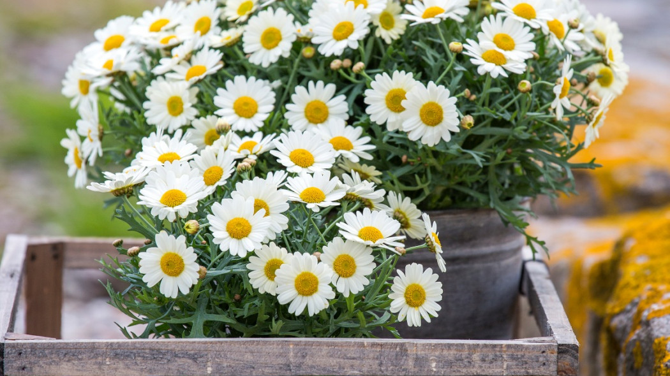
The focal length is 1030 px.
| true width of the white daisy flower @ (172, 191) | 41 mm |
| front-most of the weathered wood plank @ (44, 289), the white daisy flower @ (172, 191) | The white daisy flower |
